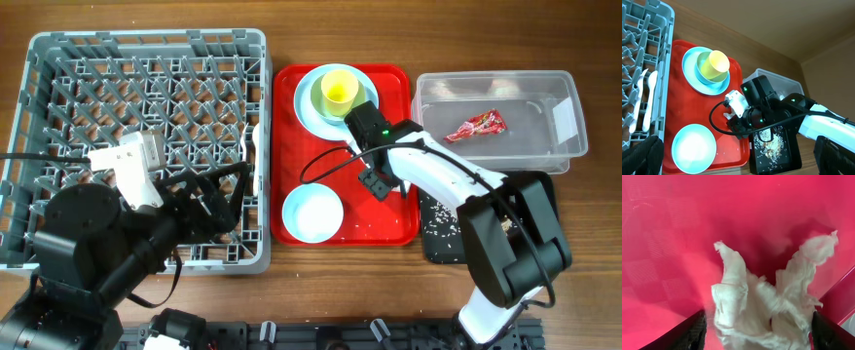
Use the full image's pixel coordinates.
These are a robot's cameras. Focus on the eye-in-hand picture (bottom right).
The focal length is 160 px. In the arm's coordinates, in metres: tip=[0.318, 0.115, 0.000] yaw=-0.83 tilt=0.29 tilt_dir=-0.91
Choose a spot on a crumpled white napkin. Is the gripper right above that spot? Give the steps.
Crumpled white napkin: at (765, 307)
Where the gripper would land: (758, 318)
Offset right in the image ≈ 0.002 m
Offset up in the image ≈ 0.014 m
Image right, in the arm's axes = (cos(yaw), sin(yaw)) = (cos(-0.83), sin(-0.83)) = (0.675, -0.738)
Image up, in the arm's axes = (-sin(yaw), cos(yaw)) = (0.738, 0.675)
Move = offset right × image right + offset up × image up = 0.002 × (0.675, -0.738) + 0.014 × (0.738, 0.675) = (0.012, 0.008) m
Goal = tip + move = (0.318, 0.115) + (0.012, 0.008) = (0.330, 0.123) m
Length of the move = √(0.012² + 0.008²) = 0.014 m
Lined up (within 0.02 m)? 0.014 < 0.02, so yes
